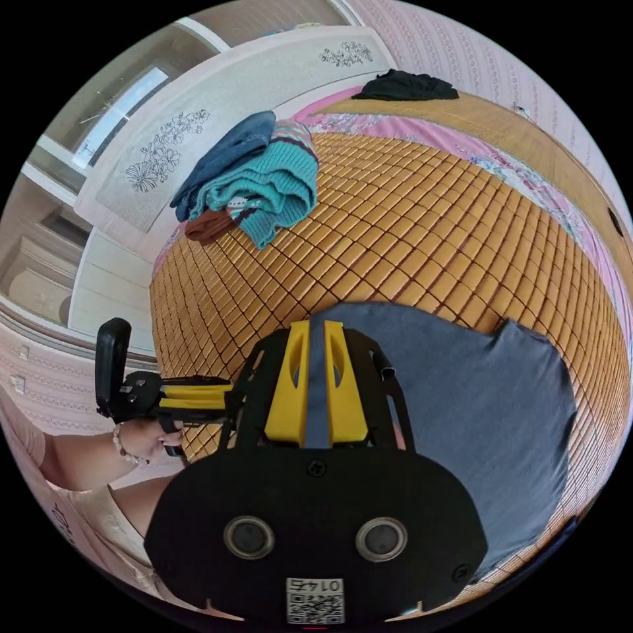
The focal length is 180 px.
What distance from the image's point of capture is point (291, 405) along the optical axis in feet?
0.224

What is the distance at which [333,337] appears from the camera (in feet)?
0.342

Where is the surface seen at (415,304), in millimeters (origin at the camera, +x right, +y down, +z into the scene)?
(108, -21, 189)

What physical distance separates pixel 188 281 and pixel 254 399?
1.525 ft

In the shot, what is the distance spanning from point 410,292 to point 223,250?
1.240 ft

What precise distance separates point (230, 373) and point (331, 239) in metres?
0.250

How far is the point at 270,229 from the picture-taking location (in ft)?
0.904

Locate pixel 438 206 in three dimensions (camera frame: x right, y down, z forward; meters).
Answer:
(0.174, -0.170, 0.202)

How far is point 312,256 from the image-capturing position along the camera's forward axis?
10.00 inches

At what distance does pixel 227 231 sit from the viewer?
1.212 feet

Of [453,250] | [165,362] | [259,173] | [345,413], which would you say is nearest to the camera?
[345,413]

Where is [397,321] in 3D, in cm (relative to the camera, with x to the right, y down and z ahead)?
(8.7, -0.3, 19.0)

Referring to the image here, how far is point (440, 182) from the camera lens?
0.683ft

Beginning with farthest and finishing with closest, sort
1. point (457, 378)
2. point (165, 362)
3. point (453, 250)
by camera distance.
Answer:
1. point (165, 362)
2. point (453, 250)
3. point (457, 378)

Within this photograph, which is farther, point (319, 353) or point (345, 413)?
point (319, 353)

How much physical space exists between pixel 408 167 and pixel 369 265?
0.744 feet

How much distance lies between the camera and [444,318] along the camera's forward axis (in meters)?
0.173

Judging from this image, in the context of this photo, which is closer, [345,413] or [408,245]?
[345,413]

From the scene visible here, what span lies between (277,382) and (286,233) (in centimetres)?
27.8

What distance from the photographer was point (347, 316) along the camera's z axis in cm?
21.1

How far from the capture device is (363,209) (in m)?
0.243

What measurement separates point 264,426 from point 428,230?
0.269 m
